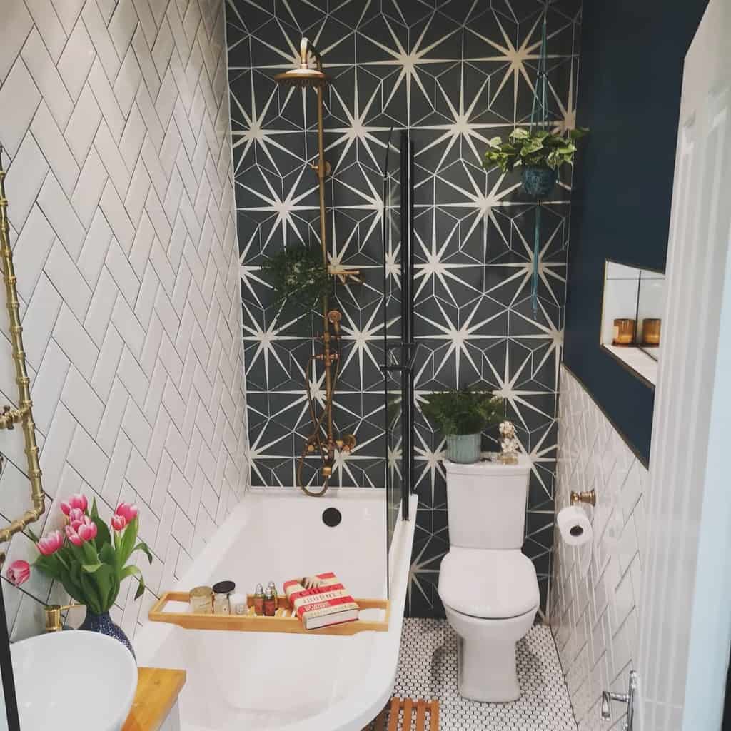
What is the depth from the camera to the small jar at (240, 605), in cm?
238.1
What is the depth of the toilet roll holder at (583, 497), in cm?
245.1
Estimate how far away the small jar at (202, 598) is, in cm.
235.4
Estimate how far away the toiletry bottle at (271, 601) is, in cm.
241.4
